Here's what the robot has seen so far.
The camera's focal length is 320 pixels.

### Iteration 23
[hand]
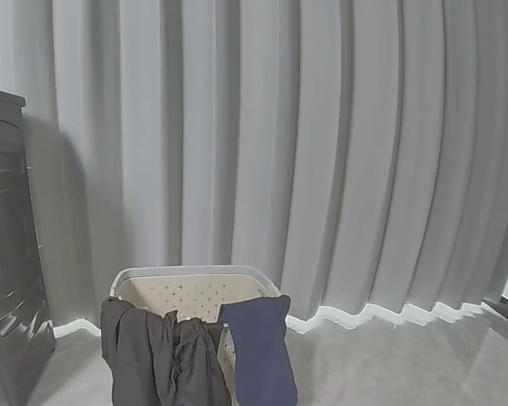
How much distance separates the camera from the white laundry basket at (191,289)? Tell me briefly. 33.5 inches, roughly.
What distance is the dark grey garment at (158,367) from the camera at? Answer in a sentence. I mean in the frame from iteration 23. The depth is 21.8 inches.

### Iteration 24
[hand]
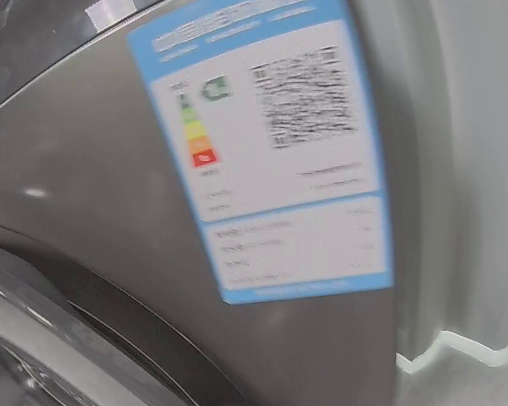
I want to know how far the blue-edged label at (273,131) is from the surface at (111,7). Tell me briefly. About 2.6 inches apart.
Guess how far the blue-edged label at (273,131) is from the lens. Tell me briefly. About 4.2 inches.
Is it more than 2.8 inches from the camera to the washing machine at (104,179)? yes
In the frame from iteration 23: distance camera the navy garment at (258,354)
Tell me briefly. 23.5 inches, roughly.
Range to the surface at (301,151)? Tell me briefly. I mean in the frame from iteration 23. 48.0 inches, roughly.

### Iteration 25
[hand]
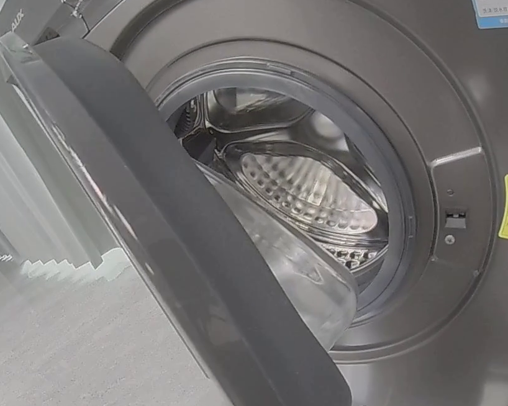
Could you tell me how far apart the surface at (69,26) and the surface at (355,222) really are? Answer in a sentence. The distance is about 21.6 inches.
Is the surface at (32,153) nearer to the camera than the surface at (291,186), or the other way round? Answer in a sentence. The surface at (291,186) is nearer.
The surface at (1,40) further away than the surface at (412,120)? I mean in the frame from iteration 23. no
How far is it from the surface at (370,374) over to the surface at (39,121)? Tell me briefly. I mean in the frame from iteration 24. Close to 7.0 inches.
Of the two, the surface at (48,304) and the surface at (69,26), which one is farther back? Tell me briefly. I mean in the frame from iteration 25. Looks like the surface at (48,304).
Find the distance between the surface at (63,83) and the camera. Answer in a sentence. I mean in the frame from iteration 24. I'd estimate 4.2 inches.
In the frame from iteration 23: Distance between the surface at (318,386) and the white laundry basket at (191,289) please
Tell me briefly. approx 19.7 inches
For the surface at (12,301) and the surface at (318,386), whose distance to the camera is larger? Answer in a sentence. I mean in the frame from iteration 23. The surface at (318,386) sits farther back.
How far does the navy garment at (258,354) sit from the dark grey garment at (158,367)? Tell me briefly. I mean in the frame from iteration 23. Straight line: 8.0 inches.
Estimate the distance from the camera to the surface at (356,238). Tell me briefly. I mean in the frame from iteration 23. Maybe 52.0 inches.
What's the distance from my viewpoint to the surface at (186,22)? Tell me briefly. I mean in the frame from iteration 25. Maybe 10.5 inches.
